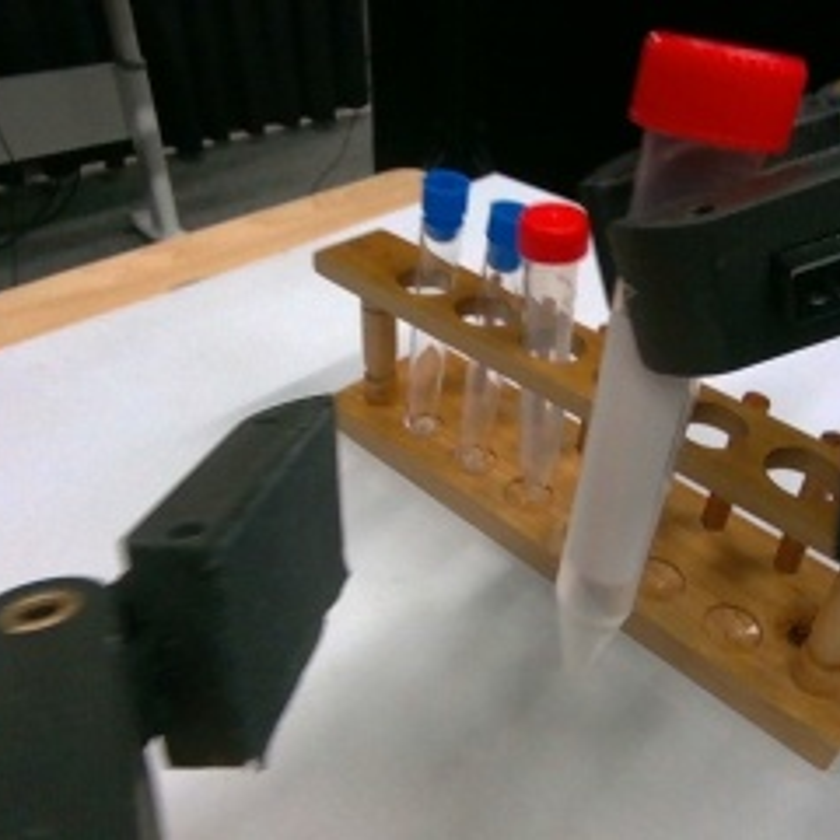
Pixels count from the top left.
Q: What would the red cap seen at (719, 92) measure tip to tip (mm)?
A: close to 20 mm
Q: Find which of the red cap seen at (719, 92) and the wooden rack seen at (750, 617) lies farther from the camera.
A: The wooden rack, it's more distant.
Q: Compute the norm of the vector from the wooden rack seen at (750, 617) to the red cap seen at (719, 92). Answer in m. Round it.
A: Just about 0.21 m.
